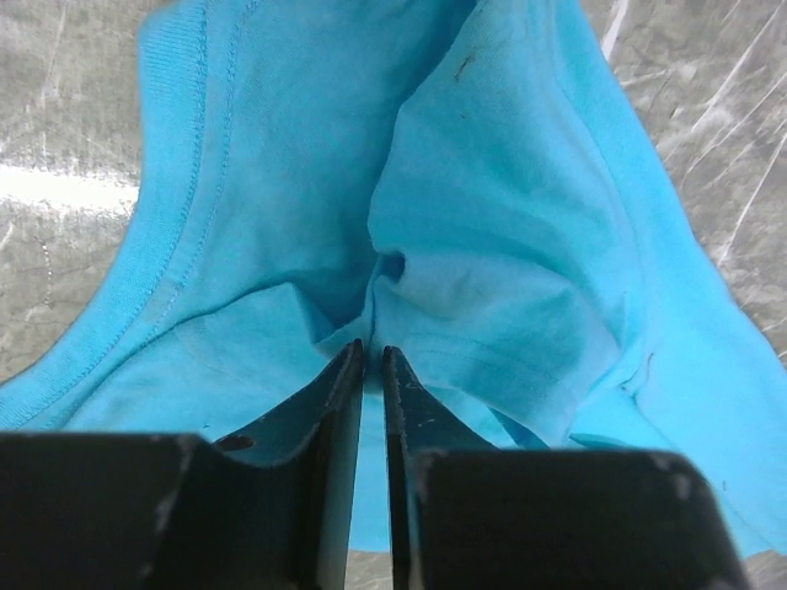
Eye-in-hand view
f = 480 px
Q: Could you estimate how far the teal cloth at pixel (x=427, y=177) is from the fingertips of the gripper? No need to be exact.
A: approx. 0.06 meters
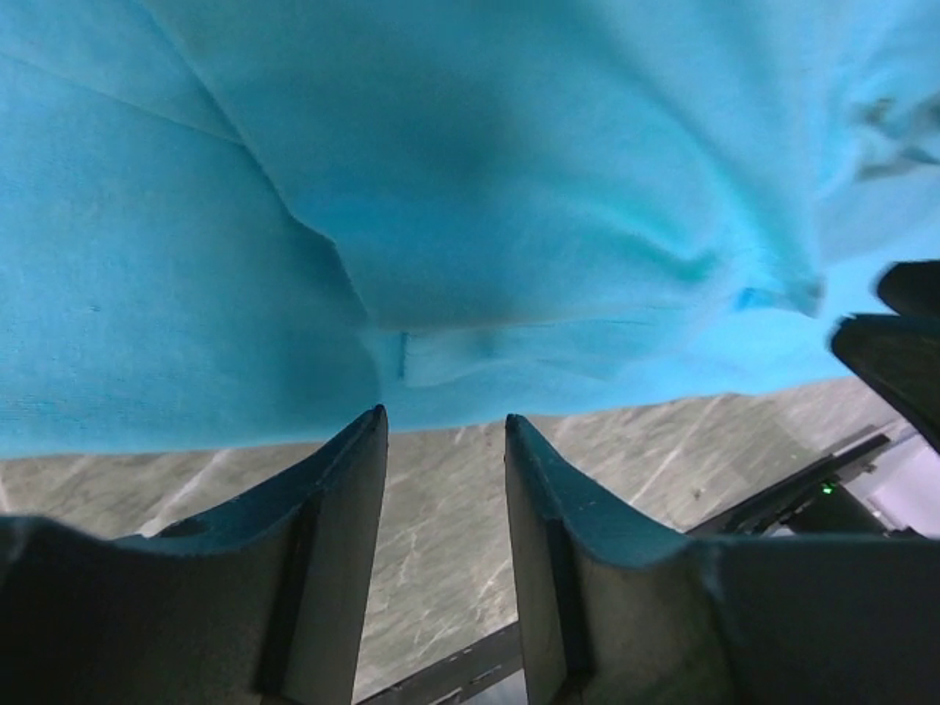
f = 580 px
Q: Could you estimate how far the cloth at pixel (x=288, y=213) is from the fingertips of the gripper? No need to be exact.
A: approx. 0.07 meters
